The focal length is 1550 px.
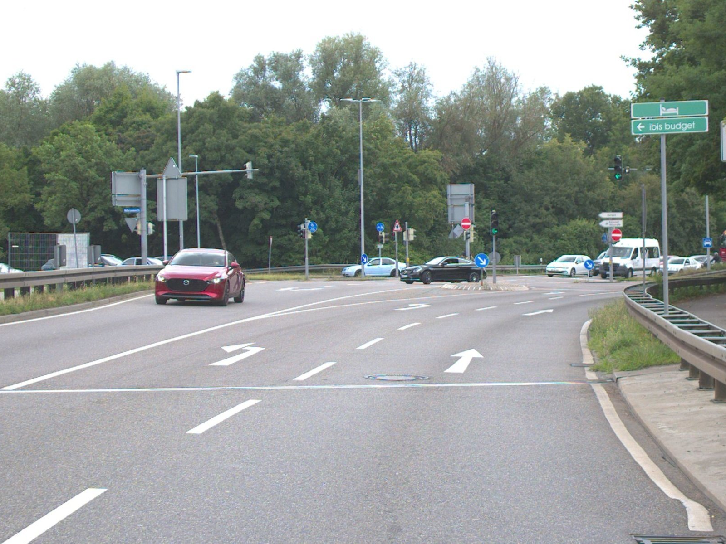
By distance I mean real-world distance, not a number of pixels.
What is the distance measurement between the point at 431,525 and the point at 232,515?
1134mm

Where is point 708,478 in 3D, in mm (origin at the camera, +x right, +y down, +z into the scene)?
(2289, 1362, 10312)

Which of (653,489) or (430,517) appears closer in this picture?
(430,517)

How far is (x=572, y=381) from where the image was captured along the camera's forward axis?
18.8m

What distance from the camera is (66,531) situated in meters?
8.13

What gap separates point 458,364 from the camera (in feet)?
69.0

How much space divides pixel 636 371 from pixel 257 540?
11.9 meters

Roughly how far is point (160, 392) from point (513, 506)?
720cm

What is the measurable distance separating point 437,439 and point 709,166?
34.8 meters

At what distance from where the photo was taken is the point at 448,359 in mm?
22009

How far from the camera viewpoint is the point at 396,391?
17.0 meters

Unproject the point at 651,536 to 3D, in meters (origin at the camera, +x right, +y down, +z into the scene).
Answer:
(1.58, 1.44, 8.53)

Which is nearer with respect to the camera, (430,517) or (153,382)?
(430,517)

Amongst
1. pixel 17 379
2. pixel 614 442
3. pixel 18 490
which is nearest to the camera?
pixel 18 490

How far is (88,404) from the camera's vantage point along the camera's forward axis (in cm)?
1477

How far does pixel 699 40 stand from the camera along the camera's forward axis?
4920 cm

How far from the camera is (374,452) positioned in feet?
38.1

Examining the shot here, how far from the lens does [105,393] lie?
51.5 feet

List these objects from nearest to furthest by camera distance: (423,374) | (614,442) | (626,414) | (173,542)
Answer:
(173,542)
(614,442)
(626,414)
(423,374)

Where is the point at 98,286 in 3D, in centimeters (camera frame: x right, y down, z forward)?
(-670, 37, 3933)

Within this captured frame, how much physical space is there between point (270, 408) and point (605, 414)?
3206 mm

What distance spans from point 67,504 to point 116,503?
290 millimetres

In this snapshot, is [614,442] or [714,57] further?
[714,57]
